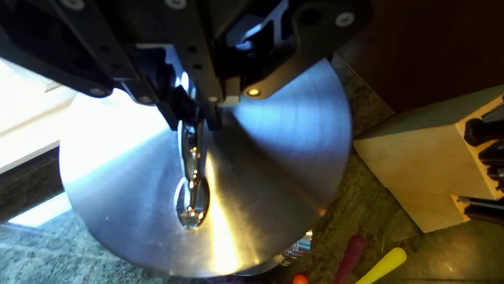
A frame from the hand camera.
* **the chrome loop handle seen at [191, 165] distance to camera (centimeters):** 15.8
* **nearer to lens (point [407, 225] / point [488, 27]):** point [488, 27]
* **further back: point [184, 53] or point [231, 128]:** point [231, 128]
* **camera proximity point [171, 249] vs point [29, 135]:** point [171, 249]
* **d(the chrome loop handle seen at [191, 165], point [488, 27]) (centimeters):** 39.2
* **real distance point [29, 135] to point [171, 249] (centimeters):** 46.2
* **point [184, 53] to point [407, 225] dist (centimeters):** 48.8
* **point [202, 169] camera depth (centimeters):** 16.3
